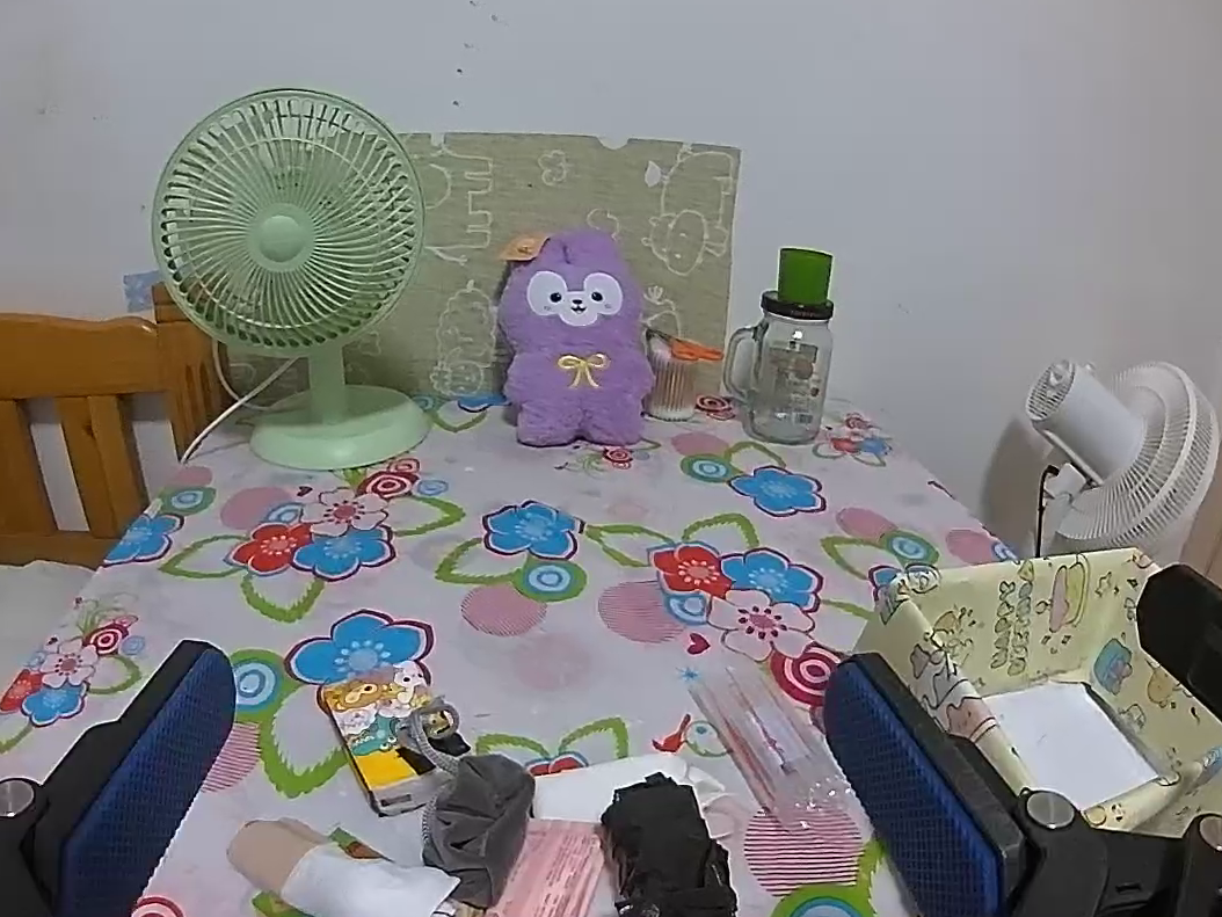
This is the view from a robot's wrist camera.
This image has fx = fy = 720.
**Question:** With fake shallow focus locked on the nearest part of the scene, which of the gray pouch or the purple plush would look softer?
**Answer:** the purple plush

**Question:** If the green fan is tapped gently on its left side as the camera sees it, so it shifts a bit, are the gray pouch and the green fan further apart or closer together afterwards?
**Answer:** closer together

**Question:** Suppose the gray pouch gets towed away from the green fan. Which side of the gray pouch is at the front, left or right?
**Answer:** right

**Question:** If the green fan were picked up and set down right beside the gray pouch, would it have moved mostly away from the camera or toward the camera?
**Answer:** toward the camera

